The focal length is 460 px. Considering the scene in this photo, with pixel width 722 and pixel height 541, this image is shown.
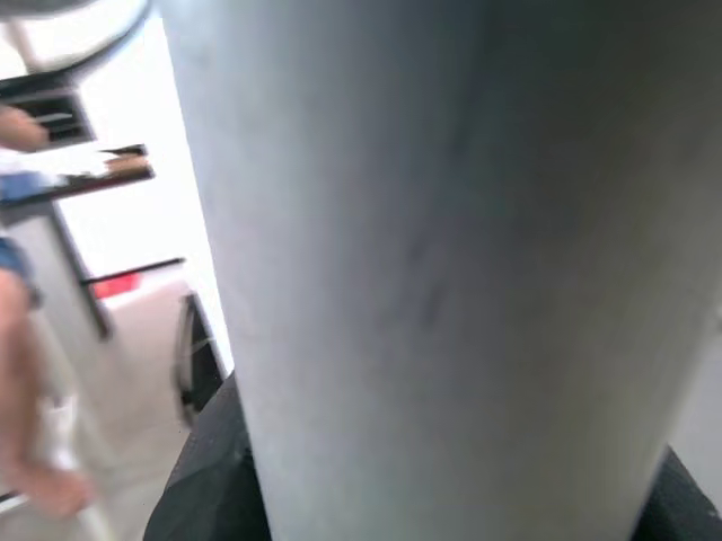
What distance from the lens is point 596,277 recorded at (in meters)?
0.045

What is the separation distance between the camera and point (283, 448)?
2.38 inches

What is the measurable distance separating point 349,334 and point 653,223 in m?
0.032

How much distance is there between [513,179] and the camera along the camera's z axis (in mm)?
40

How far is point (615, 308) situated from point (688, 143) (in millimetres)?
17

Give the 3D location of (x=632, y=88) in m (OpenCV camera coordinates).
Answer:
(0.023, -0.015, 0.038)

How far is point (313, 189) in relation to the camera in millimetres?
44

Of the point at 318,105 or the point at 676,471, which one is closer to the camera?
the point at 318,105

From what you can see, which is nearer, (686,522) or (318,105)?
(318,105)

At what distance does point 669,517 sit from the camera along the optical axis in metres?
0.062

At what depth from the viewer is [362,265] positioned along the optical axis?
0.150 feet

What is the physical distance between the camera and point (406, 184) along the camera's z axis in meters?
0.041

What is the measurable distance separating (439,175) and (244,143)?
0.020 m

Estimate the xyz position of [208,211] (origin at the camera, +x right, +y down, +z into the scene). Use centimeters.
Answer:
(-1.9, -0.7, 5.5)

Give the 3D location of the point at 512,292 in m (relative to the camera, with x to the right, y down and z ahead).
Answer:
(0.015, 0.002, 0.045)

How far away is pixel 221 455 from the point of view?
6.5cm

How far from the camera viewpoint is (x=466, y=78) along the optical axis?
38 mm

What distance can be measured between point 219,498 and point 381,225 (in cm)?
4.5
